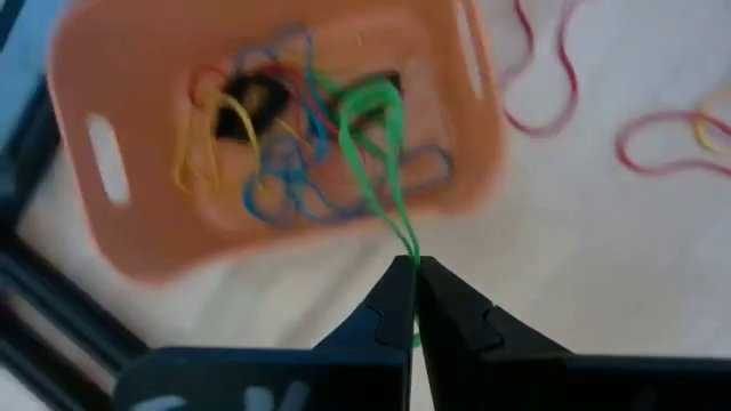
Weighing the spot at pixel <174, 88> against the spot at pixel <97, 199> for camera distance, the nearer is the spot at pixel <97, 199>.
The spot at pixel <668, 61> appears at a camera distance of 8.1 in.
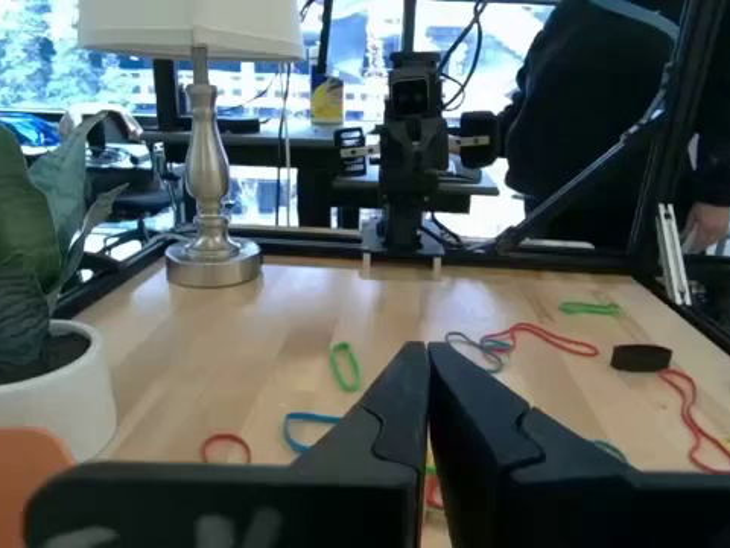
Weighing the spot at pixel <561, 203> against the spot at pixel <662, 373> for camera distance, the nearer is the spot at pixel <662, 373>.
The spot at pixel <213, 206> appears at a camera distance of 25.5 in.
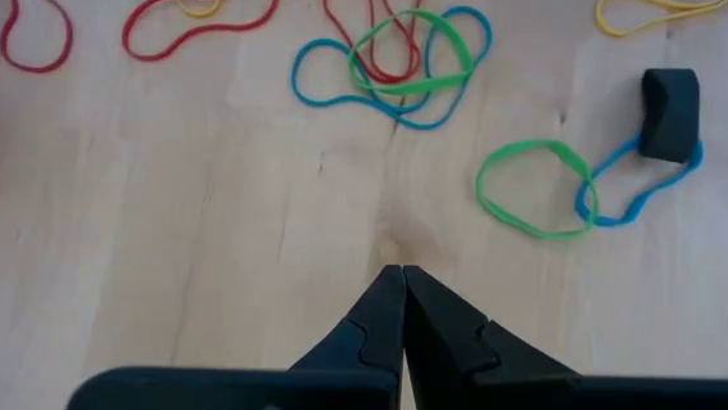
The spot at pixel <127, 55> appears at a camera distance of 9.4 in.
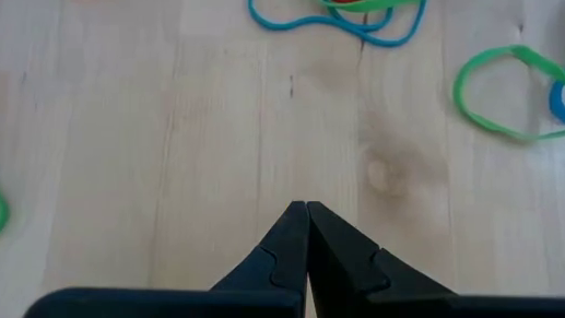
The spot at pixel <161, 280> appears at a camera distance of 6.1 in.
